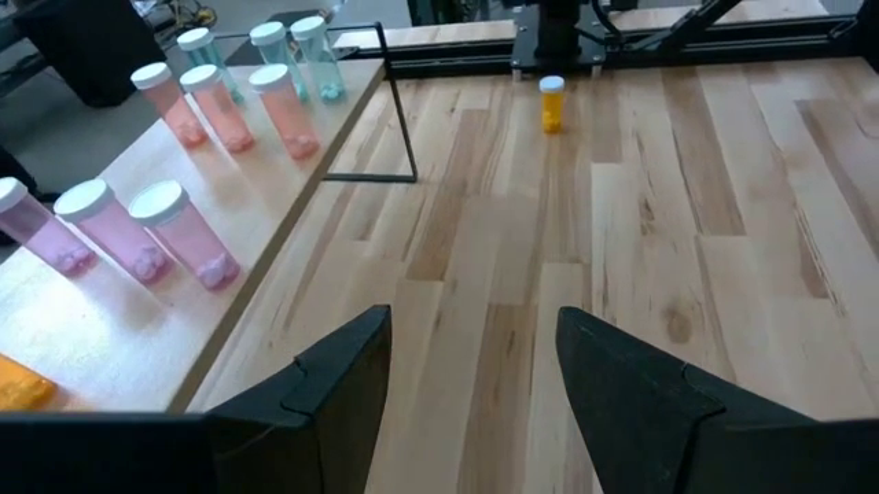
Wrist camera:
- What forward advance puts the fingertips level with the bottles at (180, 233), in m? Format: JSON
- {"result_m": 0.111}
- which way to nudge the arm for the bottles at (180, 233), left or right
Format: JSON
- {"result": "left"}
